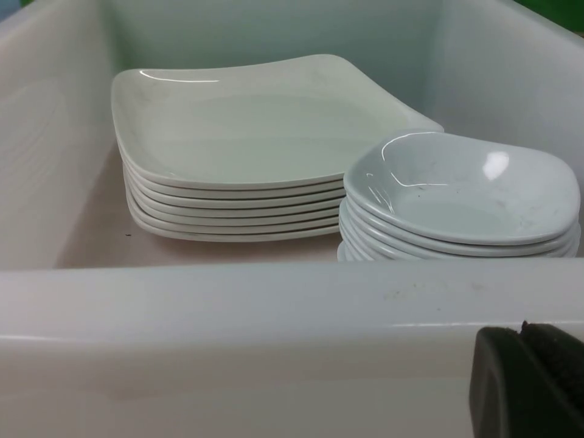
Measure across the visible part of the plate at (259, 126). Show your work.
Actual size: about 23.5 cm
Opposite edges: (117, 136), (417, 112)
Apparent size = sqrt((417 - 117)^2 + (136 - 112)^2) = 301 px
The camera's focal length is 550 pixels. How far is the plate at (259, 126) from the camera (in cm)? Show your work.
Depth = focal length * actual size / apparent size = 550 * 23.5 / 301 = 42.9 cm
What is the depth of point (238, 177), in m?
0.380
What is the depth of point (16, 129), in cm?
34.2
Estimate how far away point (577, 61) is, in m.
0.355
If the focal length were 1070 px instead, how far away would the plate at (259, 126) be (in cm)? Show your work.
Depth = focal length * actual size / apparent size = 1070 * 23.5 / 301 = 83.5 cm
